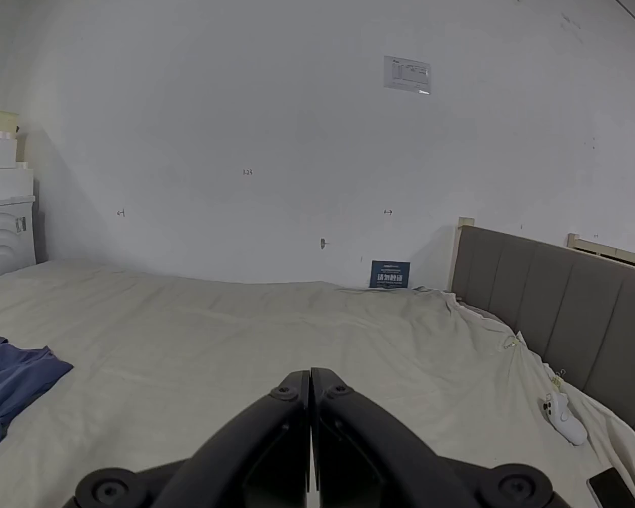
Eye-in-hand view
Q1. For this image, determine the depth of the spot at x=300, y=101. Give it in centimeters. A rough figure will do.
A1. 109

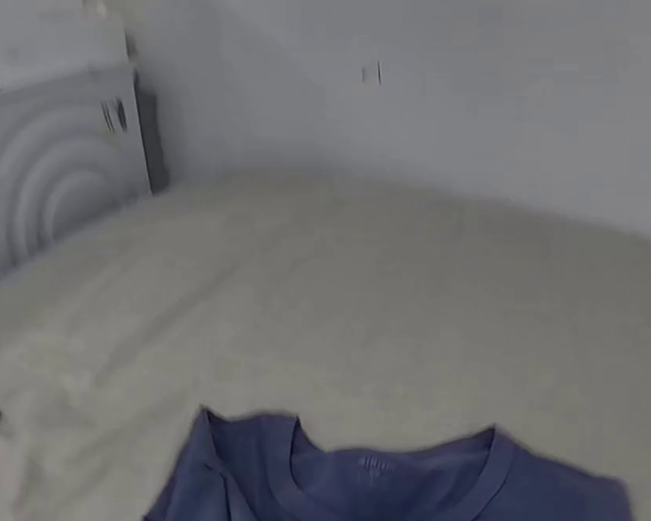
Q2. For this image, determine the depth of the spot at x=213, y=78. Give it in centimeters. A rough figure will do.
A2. 114

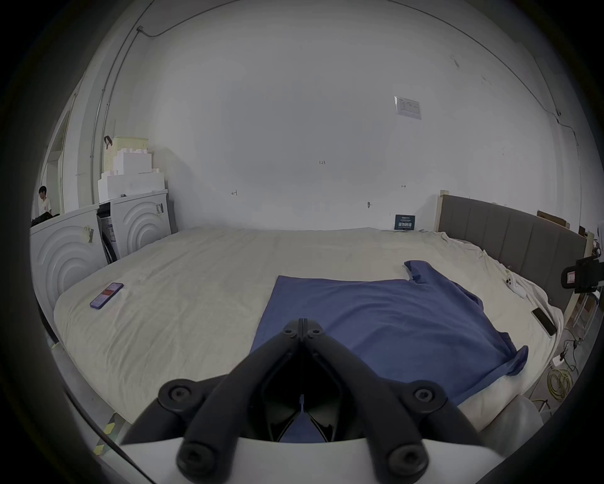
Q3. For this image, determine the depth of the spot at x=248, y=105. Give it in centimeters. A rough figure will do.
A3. 101

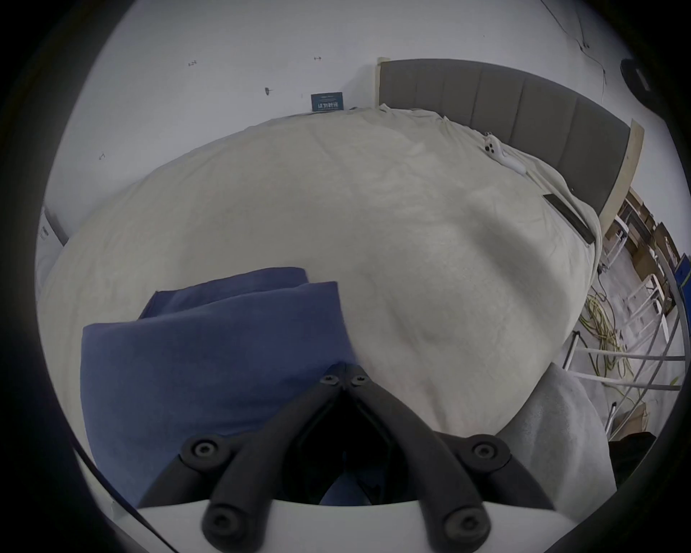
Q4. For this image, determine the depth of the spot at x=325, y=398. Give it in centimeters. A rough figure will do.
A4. 7

